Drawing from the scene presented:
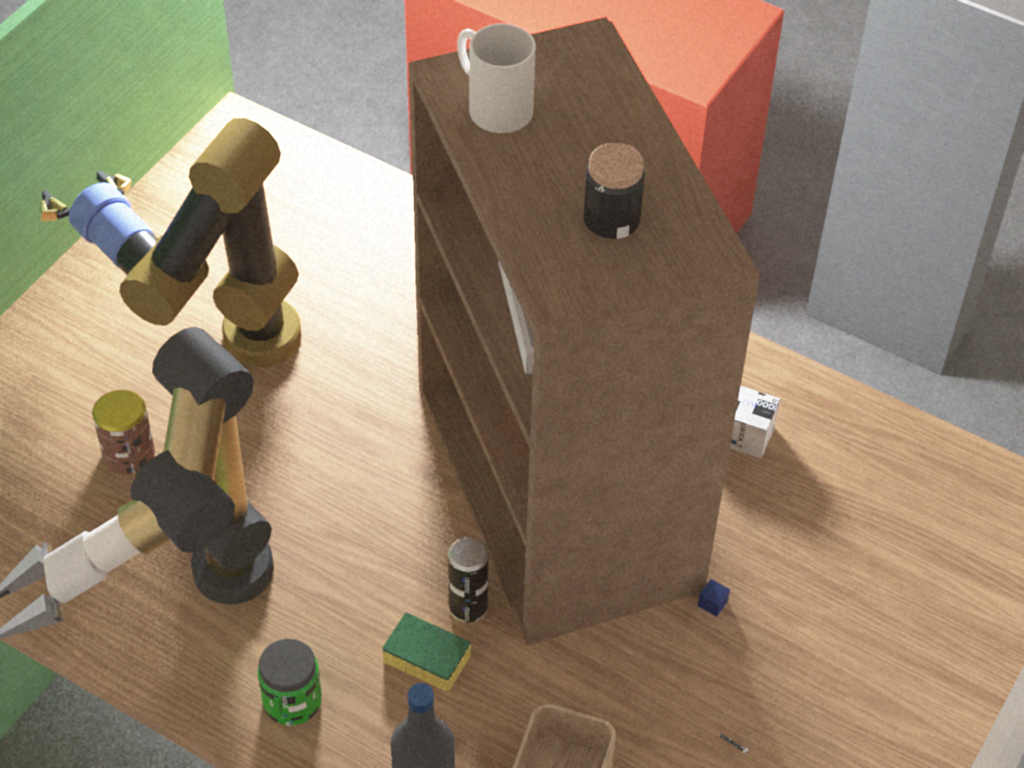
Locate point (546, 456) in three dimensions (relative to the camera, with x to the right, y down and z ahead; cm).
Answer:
(4.0, 8.5, 231.7)

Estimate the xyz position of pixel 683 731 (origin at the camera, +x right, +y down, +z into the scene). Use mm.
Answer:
(222, 450, 2567)

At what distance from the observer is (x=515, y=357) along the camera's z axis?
2390 mm

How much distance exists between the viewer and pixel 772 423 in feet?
9.281

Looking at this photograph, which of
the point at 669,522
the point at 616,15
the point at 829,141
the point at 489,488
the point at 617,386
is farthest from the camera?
the point at 829,141

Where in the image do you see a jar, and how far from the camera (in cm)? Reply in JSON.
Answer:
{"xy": [614, 191], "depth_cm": 216.7}

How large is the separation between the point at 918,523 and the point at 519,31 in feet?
3.127

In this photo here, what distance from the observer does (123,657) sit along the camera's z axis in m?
2.621

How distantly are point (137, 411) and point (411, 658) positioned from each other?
0.524m

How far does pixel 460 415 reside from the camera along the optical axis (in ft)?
9.380

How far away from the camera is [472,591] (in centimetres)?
259.9

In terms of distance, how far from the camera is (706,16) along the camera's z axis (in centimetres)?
391.9

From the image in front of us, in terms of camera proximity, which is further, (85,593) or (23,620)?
(85,593)

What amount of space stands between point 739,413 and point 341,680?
2.224ft

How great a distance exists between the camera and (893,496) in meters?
2.804

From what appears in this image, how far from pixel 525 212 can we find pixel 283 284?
0.694 meters

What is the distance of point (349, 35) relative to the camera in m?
4.745

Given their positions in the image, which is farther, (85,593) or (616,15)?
(616,15)
